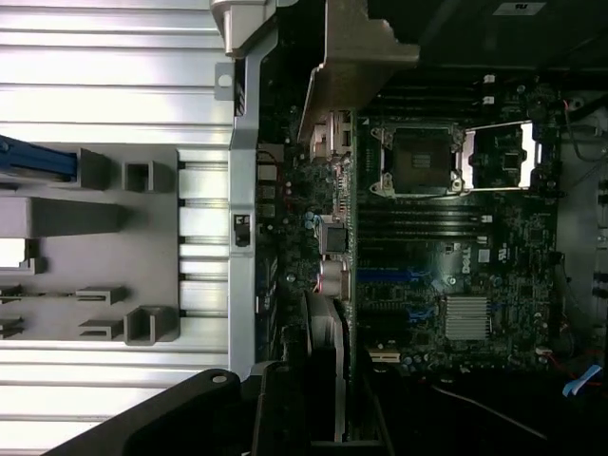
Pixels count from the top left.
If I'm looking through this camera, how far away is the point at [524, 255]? Roughly 382 mm from the viewpoint.
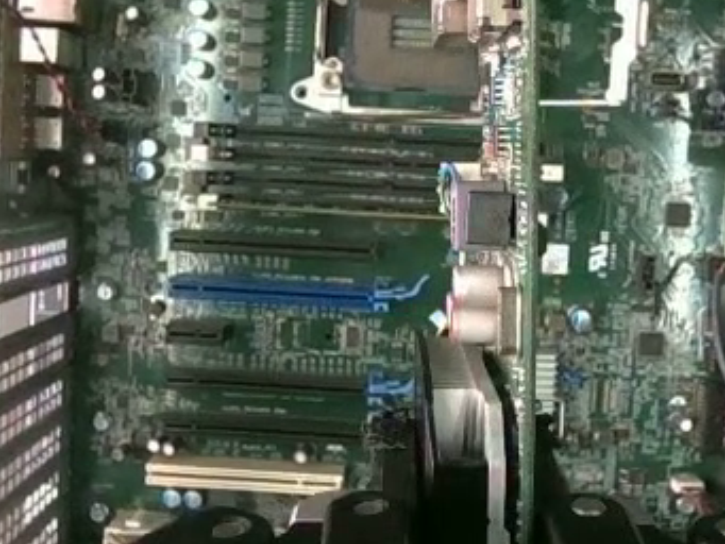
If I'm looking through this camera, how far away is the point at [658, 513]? Roughly 381 mm from the viewpoint.
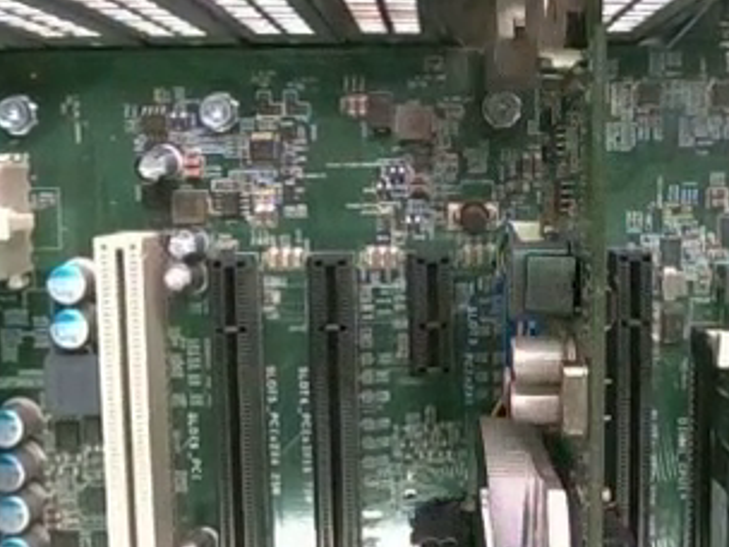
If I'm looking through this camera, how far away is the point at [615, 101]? Roughly 194 mm from the viewpoint.
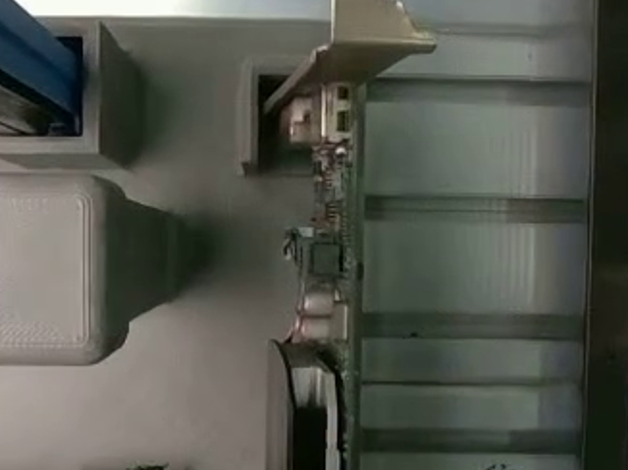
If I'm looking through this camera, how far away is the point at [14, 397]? Roughly 248 mm from the viewpoint.
